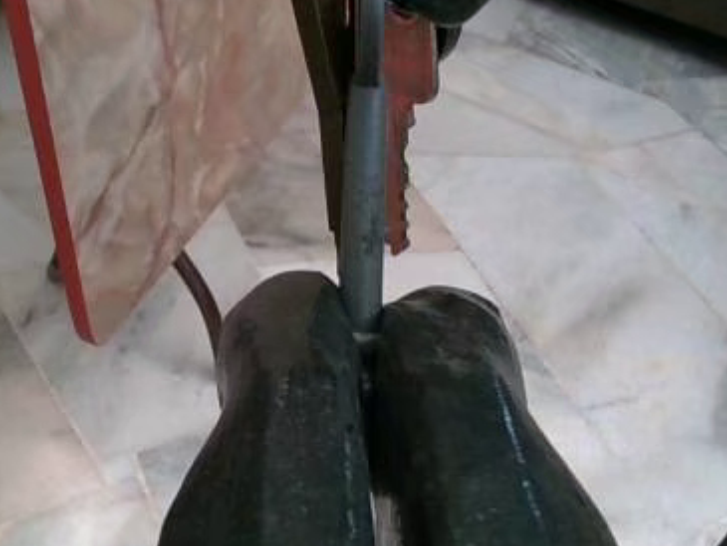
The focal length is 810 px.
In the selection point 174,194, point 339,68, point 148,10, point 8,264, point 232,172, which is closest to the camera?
point 339,68

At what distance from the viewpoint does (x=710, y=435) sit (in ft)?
3.471

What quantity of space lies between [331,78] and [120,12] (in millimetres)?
503

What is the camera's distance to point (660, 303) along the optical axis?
120.7 cm

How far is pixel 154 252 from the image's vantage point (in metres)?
0.736

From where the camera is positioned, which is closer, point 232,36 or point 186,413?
point 232,36

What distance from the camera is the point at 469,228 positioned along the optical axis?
1.240 meters

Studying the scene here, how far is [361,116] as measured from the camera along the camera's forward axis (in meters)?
0.113

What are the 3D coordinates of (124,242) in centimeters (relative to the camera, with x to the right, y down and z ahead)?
(-20.4, -2.5, 67.4)

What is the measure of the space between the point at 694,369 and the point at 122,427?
0.758m

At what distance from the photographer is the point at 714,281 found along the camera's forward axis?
1262 mm

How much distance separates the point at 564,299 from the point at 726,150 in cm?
55.0

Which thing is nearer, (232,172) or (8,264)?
(232,172)

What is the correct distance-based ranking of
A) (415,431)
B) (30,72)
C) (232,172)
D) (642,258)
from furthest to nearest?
(642,258), (232,172), (30,72), (415,431)

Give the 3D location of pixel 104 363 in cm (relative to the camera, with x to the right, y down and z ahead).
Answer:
(-31.5, 11.1, 95.4)

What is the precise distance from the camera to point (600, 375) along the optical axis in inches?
42.96

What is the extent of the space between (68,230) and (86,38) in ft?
0.459

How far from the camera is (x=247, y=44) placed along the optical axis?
0.798m

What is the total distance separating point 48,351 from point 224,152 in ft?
1.137

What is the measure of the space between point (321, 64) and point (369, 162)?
0.019 meters

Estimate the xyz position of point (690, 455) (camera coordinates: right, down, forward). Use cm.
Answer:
(40.2, 22.7, 103.1)

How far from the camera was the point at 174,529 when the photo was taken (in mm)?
63

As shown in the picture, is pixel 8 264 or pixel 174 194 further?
pixel 8 264
